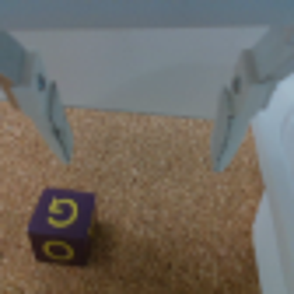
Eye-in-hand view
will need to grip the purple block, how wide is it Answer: 34 mm.
